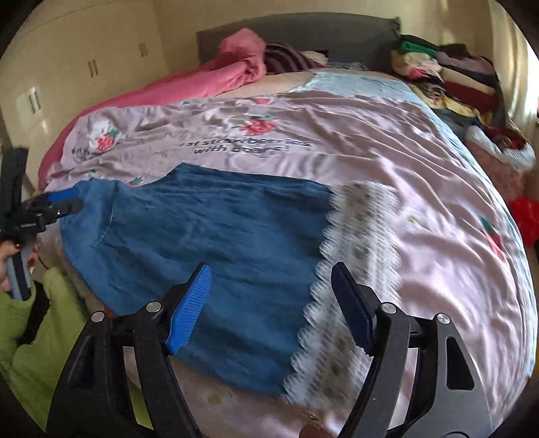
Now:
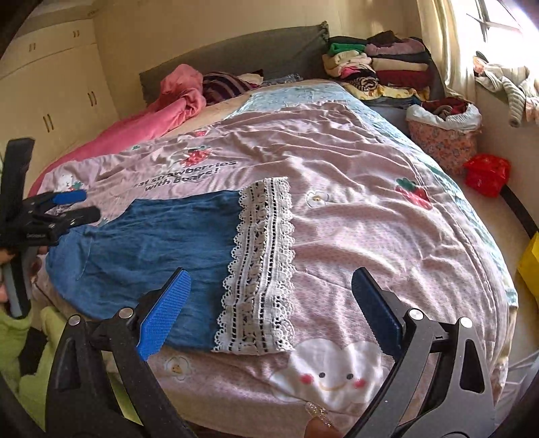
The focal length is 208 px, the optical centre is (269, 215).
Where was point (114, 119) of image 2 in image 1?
[164, 73]
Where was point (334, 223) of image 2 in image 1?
[427, 256]
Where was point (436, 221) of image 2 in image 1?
[507, 276]
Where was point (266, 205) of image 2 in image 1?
[369, 215]
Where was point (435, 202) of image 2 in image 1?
[506, 254]
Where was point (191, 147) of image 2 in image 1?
[253, 114]
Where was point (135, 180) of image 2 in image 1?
[182, 138]
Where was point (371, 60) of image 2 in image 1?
[441, 68]
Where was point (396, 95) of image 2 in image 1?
[459, 111]
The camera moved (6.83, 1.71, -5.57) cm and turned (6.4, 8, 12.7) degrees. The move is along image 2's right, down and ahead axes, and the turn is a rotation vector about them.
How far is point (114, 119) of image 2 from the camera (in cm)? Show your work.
Match in image 1: (164, 73)
Lens distortion: too large to triangulate
Depth: about 216.1 cm
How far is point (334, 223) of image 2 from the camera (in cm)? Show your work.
Match in image 1: (427, 256)
Lens distortion: too large to triangulate
Depth: about 23.5 cm
